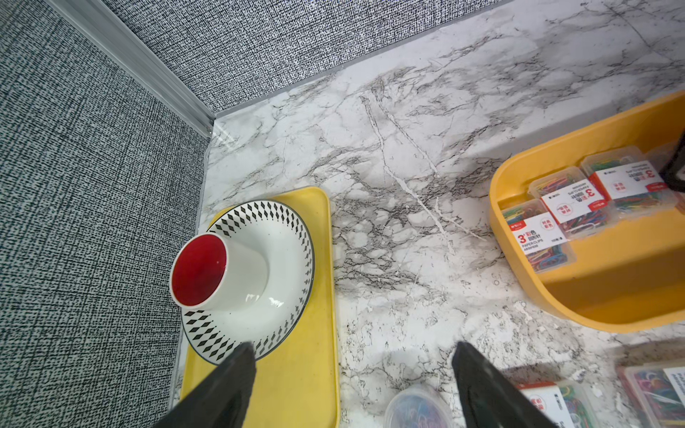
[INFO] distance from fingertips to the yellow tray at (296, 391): 238 millimetres
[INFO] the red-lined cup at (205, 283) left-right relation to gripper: left
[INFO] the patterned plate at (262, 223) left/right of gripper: left
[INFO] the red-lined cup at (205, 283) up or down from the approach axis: down
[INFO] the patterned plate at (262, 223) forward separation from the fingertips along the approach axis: 251 millimetres
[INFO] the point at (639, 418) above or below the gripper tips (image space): below
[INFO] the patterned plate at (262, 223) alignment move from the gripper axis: left 129 millimetres; down 80 millimetres
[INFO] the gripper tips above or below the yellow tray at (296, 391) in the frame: above
